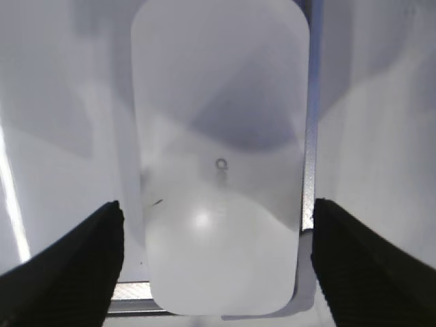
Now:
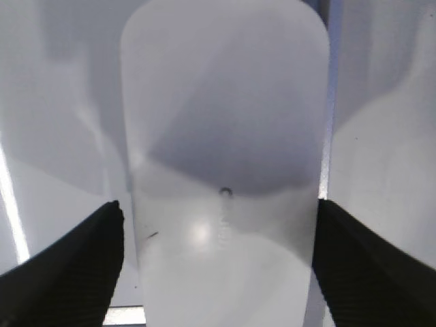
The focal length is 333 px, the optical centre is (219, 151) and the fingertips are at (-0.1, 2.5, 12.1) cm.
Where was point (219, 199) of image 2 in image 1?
[215, 170]
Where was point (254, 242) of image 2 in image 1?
[247, 211]
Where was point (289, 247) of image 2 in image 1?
[278, 215]
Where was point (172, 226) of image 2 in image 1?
[175, 195]
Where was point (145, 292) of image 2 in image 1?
[151, 263]
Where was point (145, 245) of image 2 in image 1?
[151, 213]
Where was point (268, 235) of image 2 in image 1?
[260, 201]
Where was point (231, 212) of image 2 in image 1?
[227, 182]
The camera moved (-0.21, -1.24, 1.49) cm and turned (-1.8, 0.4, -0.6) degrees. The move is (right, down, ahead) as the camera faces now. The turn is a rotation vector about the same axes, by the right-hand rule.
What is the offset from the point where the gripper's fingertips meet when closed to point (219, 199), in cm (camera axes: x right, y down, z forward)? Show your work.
Match in image 1: (215, 170)
Lens distortion: small
With the camera's turn undone = (215, 170) rotated by (1.8, -0.4, 0.6) degrees = (213, 159)
Disparity in y = 159 - 199 = -40 px
Pixels from centre = 159 - 151 = 8 px
Depth = (focal length * move down - pixels from centre * move ahead) / disparity = (333 * (-1.24) - 8 * 1.49) / (-40) = (-412.92 - 11.92) / (-40) = -424.84 / (-40) = 10.6 cm
Right of the camera = (x - centre x) * depth / focal length = (219 - 219) * 10.6 / 333 = 0.0 cm
Down from the camera = (y - centre y) * depth / focal length = (199 - 151) * 10.6 / 333 = 1.5 cm
From the fingertips = (right, down, depth) - fingertips = (0.0, 1.5, 10.6) - (-0.1, 2.5, 12.1) = (0.1, -1.0, -1.5) cm
Between the fingers? maybe
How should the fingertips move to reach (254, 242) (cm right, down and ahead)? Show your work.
Match in image 1: (247, 211)
Lens distortion: small
With the camera's turn undone = (247, 211) rotated by (1.8, -0.4, 0.6) degrees = (244, 201)
Disparity in y = 201 - 242 = -41 px
Pixels from centre = 201 - 151 = 50 px
Depth = (focal length * move down - pixels from centre * move ahead) / disparity = (333 * (-1.24) - 50 * 1.49) / (-41) = (-412.92 - 74.5) / (-41) = -487.42 / (-41) = 11.9 cm
Right of the camera = (x - centre x) * depth / focal length = (254 - 219) * 11.9 / 333 = 1.3 cm
Down from the camera = (y - centre y) * depth / focal length = (242 - 151) * 11.9 / 333 = 3.3 cm
From the fingertips = (right, down, depth) - fingertips = (1.3, 3.3, 11.9) - (-0.1, 2.5, 12.1) = (1.4, 0.8, -0.2) cm
Between the fingers? yes
